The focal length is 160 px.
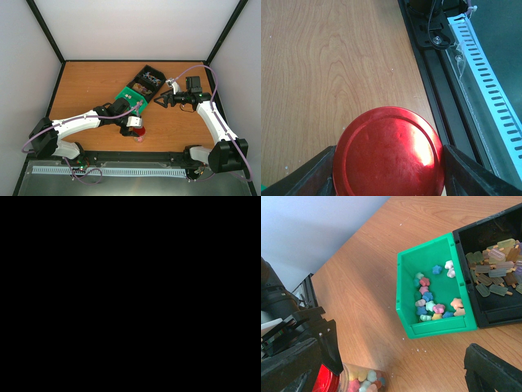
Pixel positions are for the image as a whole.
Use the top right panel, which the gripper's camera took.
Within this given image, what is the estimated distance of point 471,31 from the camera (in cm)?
31.1

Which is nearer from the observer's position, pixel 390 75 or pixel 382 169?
pixel 382 169

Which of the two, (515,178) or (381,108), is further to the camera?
(515,178)

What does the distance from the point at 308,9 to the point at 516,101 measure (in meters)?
0.418

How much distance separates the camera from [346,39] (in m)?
0.293

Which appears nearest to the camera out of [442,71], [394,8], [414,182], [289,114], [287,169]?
[414,182]

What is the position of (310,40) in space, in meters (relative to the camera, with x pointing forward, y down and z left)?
(0.289, -0.107, 0.145)

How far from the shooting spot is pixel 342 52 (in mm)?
281

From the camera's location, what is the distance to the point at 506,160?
0.709 ft

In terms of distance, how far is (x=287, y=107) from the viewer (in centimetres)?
23.6

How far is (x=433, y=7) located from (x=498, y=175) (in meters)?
0.277

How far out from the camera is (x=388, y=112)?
0.093 metres

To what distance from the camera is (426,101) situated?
248 millimetres

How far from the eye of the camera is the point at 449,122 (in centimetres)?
23.6

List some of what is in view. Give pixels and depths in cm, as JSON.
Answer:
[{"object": "black rail", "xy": [436, 102], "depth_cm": 25.2}, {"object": "round red metal lid", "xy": [385, 140], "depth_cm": 8.7}]

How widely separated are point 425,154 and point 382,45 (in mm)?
242

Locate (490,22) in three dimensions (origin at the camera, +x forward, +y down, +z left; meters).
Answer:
(0.324, -0.157, -0.207)

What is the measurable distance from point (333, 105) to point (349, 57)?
0.090 metres
